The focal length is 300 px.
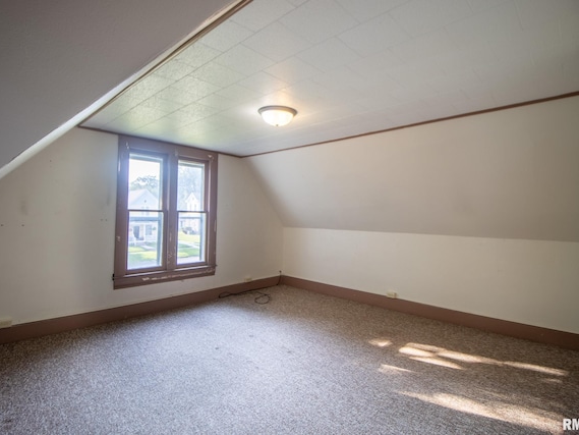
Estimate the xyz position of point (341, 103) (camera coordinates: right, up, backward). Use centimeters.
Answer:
(45, 99, -264)

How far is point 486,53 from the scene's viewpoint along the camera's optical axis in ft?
6.07

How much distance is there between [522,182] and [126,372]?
4089 millimetres

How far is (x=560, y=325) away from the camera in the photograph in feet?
10.8

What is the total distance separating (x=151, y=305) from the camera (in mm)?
4028

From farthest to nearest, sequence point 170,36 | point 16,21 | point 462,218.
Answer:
point 462,218
point 170,36
point 16,21

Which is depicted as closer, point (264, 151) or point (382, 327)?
point (382, 327)

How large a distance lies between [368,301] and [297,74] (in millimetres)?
3649

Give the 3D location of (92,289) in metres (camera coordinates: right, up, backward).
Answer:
(-2.34, -0.86, -3.56)

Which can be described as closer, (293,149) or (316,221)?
(293,149)

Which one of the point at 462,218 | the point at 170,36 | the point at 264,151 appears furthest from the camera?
the point at 264,151

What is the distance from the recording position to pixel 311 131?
350 cm

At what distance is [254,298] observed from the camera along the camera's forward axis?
482cm

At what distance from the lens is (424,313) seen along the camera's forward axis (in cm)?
416

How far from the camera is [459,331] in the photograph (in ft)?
12.0

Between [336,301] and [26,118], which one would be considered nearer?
[26,118]

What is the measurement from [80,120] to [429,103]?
3208 mm

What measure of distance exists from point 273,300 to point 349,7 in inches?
162

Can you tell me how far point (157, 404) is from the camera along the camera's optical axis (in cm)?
213

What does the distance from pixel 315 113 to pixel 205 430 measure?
2655mm

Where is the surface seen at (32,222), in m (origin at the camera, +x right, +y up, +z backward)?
(-2.73, -0.05, -3.17)

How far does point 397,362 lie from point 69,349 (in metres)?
3.14

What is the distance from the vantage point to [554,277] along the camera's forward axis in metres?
3.32
